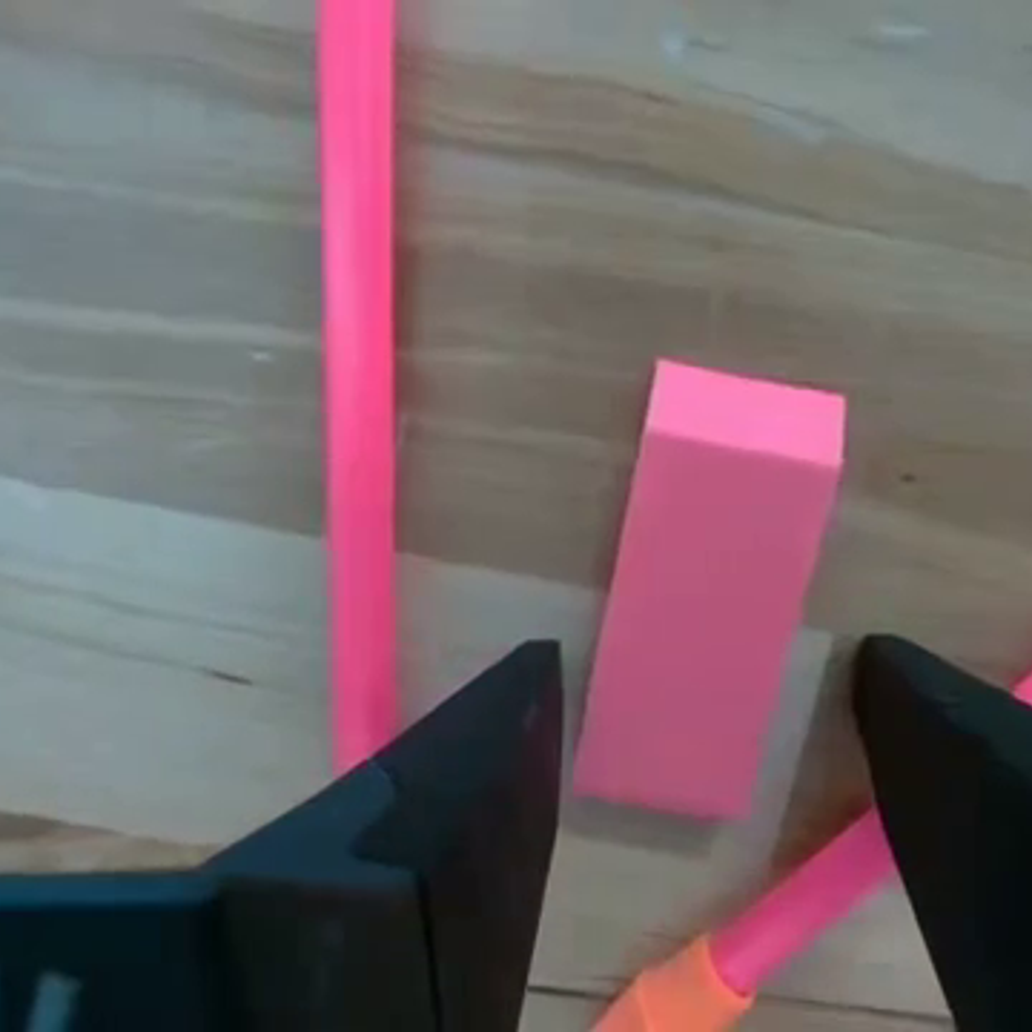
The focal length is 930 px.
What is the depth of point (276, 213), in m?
0.094
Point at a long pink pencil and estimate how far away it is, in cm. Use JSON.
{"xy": [692, 993], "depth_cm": 11.2}
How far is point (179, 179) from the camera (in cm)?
9.3
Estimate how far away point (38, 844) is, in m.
0.115
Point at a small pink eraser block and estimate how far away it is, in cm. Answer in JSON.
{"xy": [738, 474], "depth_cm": 9.1}
